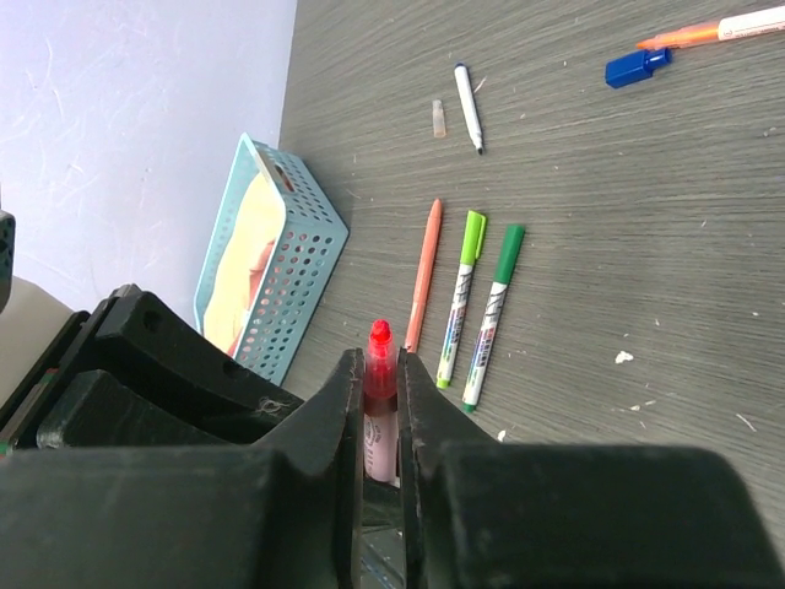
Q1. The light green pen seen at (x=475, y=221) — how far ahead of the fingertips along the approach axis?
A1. Approximately 19.7 centimetres.

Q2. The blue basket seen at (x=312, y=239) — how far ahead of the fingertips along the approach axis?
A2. Approximately 29.6 centimetres.

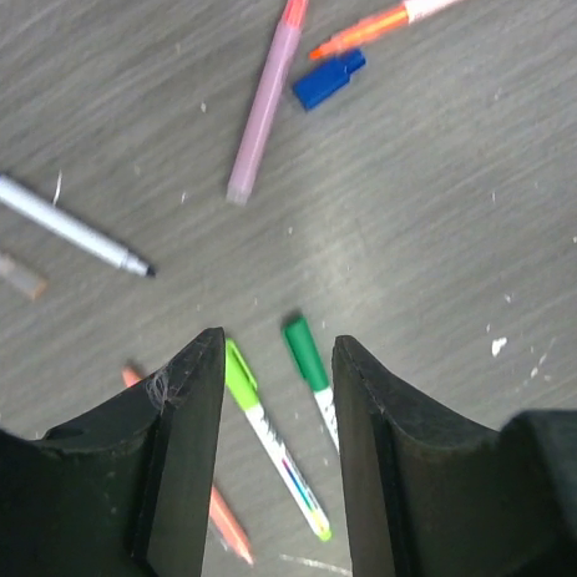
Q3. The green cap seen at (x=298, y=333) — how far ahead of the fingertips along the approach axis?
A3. Approximately 5.5 centimetres.

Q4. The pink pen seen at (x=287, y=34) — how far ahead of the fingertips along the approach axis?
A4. Approximately 13.2 centimetres.

